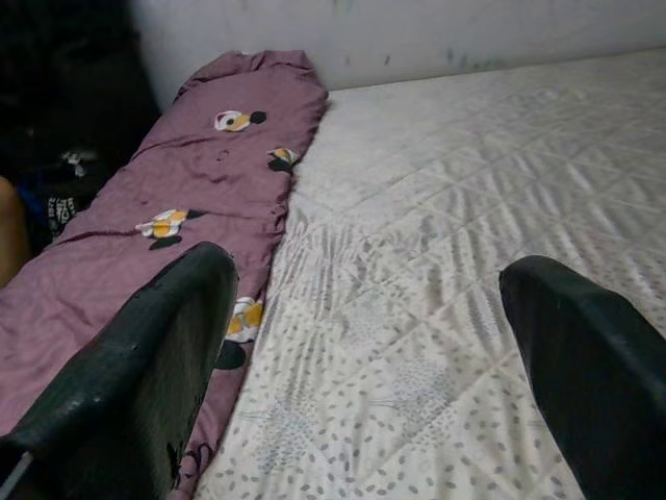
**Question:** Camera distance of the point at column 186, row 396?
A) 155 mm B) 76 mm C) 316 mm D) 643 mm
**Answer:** B)

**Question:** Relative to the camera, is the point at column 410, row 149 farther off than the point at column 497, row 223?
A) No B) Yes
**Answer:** B)

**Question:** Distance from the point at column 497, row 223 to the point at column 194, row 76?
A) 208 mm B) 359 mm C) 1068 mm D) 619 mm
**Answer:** C)

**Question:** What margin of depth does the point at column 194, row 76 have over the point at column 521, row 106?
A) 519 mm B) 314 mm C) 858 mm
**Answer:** B)

